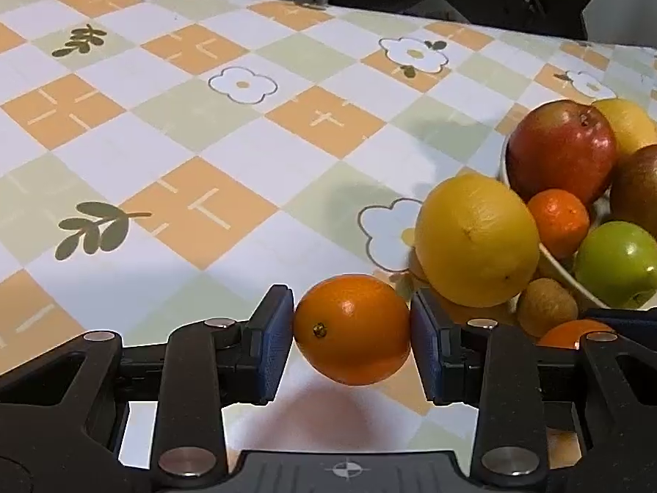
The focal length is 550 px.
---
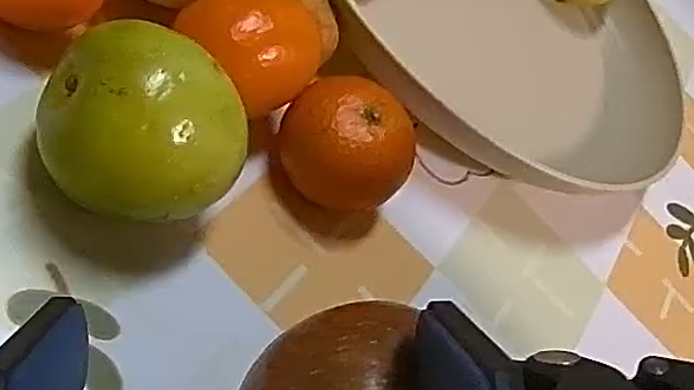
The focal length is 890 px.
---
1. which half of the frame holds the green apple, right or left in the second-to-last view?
Right
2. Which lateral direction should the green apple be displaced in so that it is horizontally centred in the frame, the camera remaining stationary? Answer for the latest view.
Right
